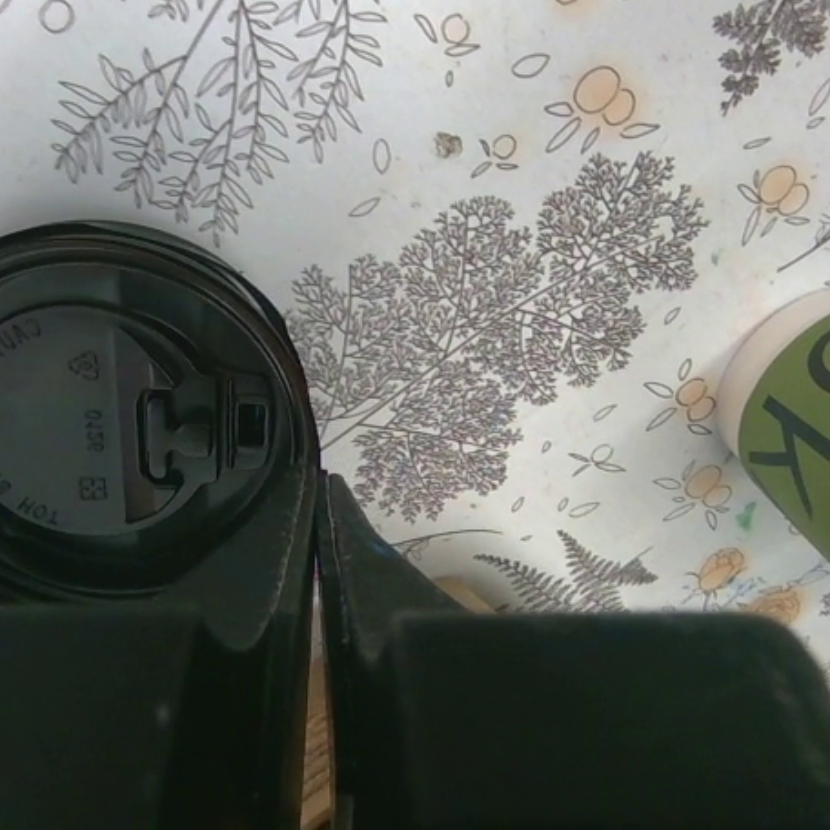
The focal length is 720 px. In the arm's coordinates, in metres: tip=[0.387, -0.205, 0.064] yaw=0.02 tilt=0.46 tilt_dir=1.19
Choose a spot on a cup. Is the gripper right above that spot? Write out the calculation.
Cup: pixel (819, 388)
Where the gripper would land: (305, 451)
Error right in the image ≈ 0.130 m
Error up in the image ≈ 0.006 m
Image right, in the arm's axes = (cos(yaw), sin(yaw)) = (cos(0.02), sin(0.02)) = (1.000, 0.020)
Image up, in the arm's axes = (-sin(yaw), cos(yaw)) = (-0.020, 1.000)
Move = error right × image right + error up × image up = 0.130 × (1.000, 0.020) + 0.006 × (-0.020, 1.000) = (0.130, 0.009) m
Target = tip + move = (0.387, -0.205) + (0.130, 0.009) = (0.517, -0.196) m
Length of the move = √(0.130² + 0.009²) = 0.130 m
Lined up (within 0.02 m)? 0.130 ≥ 0.02, so no
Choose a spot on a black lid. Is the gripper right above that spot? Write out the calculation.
Black lid: pixel (88, 394)
Where the gripper would land: (305, 451)
Error right in the image ≈ -0.047 m
Error up in the image ≈ 0.014 m
Image right, in the arm's axes = (cos(yaw), sin(yaw)) = (cos(0.02), sin(0.02)) = (1.000, 0.020)
Image up, in the arm's axes = (-sin(yaw), cos(yaw)) = (-0.020, 1.000)
Move = error right × image right + error up × image up = -0.047 × (1.000, 0.020) + 0.014 × (-0.020, 1.000) = (-0.047, 0.013) m
Target = tip + move = (0.387, -0.205) + (-0.047, 0.013) = (0.340, -0.192) m
Length of the move = √((-0.047)² + 0.013²) = 0.049 m
Lined up (within 0.02 m)? 0.049 ≥ 0.02, so no
